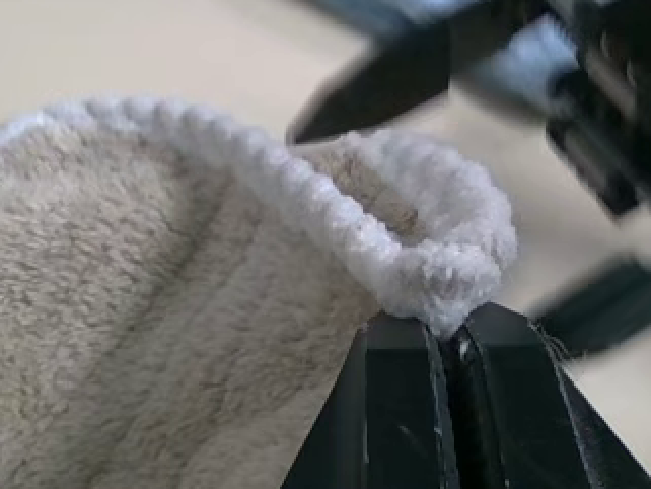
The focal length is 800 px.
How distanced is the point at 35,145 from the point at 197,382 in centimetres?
4.3

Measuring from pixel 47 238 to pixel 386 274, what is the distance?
0.054 m

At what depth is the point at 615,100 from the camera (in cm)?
19.8

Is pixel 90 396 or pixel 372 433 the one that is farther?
pixel 90 396

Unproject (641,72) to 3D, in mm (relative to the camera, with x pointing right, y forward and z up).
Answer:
(72, 178, 39)

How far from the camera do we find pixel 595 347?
0.171 meters

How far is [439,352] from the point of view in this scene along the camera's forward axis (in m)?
0.083

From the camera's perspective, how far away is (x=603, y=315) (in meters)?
0.173

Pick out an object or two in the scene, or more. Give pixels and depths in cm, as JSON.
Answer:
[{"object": "white corded edging", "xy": [428, 246], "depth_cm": 9.2}]

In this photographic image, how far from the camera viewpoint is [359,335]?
0.264 ft

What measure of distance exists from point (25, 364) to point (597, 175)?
15.7 centimetres

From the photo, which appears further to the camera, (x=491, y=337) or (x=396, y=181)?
(x=396, y=181)

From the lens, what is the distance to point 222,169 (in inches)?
4.76

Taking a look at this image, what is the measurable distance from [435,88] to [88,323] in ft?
0.400

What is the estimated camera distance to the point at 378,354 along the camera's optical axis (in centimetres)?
7.8

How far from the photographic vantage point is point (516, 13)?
20.3 cm

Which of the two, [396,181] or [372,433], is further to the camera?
[396,181]

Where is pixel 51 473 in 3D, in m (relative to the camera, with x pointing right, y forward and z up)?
(-0.038, 0.112, -0.032)
